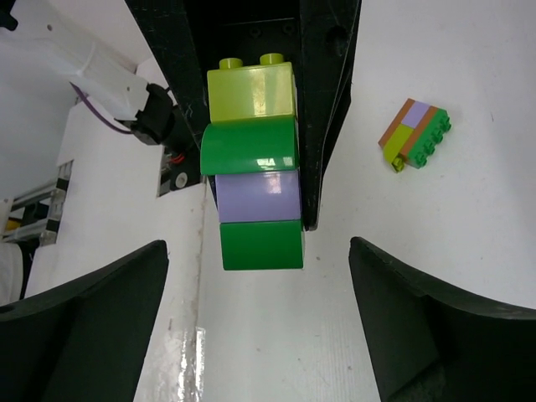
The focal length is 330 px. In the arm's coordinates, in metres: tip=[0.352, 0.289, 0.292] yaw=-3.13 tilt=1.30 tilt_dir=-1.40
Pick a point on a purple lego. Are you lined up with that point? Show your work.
Purple lego: at (249, 197)
Going straight down, the gripper lands at: (390, 297)
Gap right in the picture ≈ 0.014 m (measured parallel to the ground, though from here the point appears left of the landing spot)
Gap up in the picture ≈ 0.012 m
Picture right, in the arm's axes = (cos(yaw), sin(yaw)) = (cos(-3.13), sin(-3.13)) = (-1.000, -0.012)
Picture up, in the arm's axes = (-sin(yaw), cos(yaw)) = (0.012, -1.000)
Move = gap right * picture right + gap up * picture up = 0.014 * (-1.000, -0.012) + 0.012 * (0.012, -1.000) = (-0.014, -0.012) m
Goal = tip + move = (0.352, 0.289) + (-0.014, -0.012) = (0.338, 0.277) m
Distance to move = sqrt((-0.014)^2 + (-0.012)^2) = 0.018 m
Lined up (within 0.02 m)? 0.018 < 0.02, so yes
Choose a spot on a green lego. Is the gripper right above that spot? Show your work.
Green lego: at (252, 244)
Going straight down, the gripper lands at: (390, 297)
Gap right in the picture ≈ 0.008 m (measured parallel to the ground, though from here the point appears left of the landing spot)
Gap up in the picture ≈ -0.004 m
Picture right, in the arm's axes = (cos(yaw), sin(yaw)) = (cos(-3.13), sin(-3.13)) = (-1.000, -0.012)
Picture up, in the arm's axes = (-sin(yaw), cos(yaw)) = (0.012, -1.000)
Move = gap right * picture right + gap up * picture up = 0.008 * (-1.000, -0.012) + (-0.004) * (0.012, -1.000) = (-0.008, 0.004) m
Goal = tip + move = (0.352, 0.289) + (-0.008, 0.004) = (0.344, 0.293) m
Distance to move = sqrt((-0.008)^2 + 0.004^2) = 0.009 m
Lined up (within 0.02 m)? 0.009 < 0.02, so yes
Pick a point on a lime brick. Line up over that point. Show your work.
Lime brick: at (252, 91)
Going straight down, the gripper lands at: (390, 297)
Gap right in the picture ≈ 0.026 m (measured parallel to the ground, though from here the point appears left of the landing spot)
Gap up in the picture ≈ 0.045 m
Picture right, in the arm's axes = (cos(yaw), sin(yaw)) = (cos(-3.13), sin(-3.13)) = (-1.000, -0.012)
Picture up, in the arm's axes = (-sin(yaw), cos(yaw)) = (0.012, -1.000)
Move = gap right * picture right + gap up * picture up = 0.026 * (-1.000, -0.012) + 0.045 * (0.012, -1.000) = (-0.025, -0.045) m
Goal = tip + move = (0.352, 0.289) + (-0.025, -0.045) = (0.327, 0.244) m
Distance to move = sqrt((-0.025)^2 + (-0.045)^2) = 0.051 m
Already lined up (within 0.02 m)? 0.051 >= 0.02, so no
